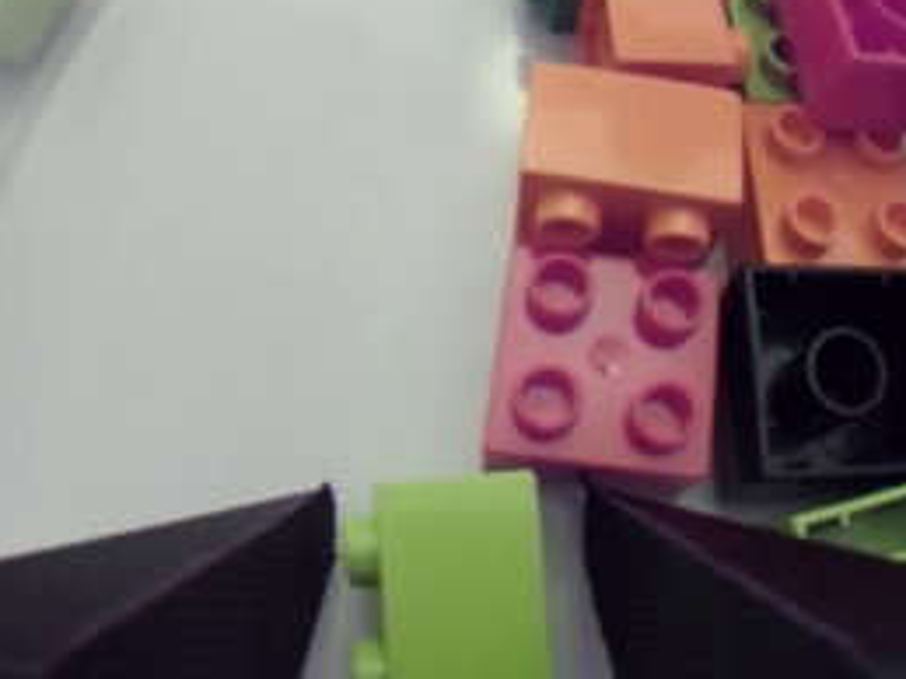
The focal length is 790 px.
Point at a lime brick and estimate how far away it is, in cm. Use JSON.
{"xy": [463, 614], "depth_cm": 8.5}
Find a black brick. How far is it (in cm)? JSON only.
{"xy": [834, 376], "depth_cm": 10.9}
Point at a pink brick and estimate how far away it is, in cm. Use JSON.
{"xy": [603, 358], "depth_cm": 10.8}
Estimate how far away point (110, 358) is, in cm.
13.1
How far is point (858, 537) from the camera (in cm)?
10.0
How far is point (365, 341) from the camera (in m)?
0.13
